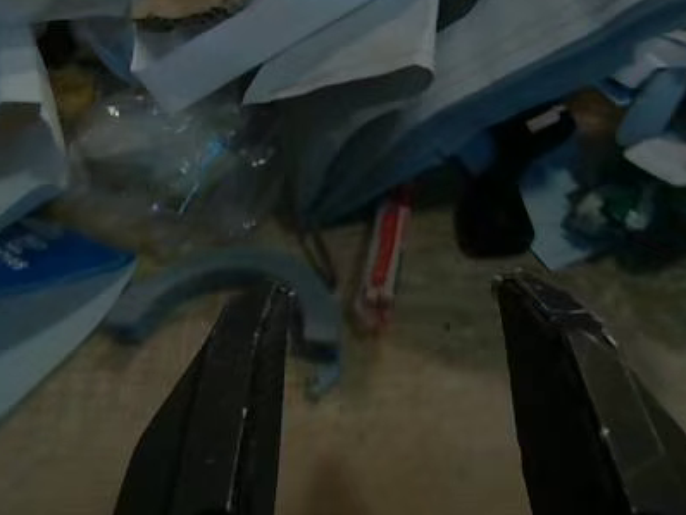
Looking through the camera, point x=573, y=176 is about 23.8cm away.
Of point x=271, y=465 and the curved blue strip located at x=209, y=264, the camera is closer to point x=271, y=465.
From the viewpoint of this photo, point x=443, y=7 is 21.9cm away.
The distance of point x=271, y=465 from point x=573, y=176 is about 18.1cm.
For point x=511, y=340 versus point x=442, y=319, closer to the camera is point x=511, y=340.
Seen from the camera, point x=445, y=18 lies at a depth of 21.7cm.
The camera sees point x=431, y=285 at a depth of 21.8cm.
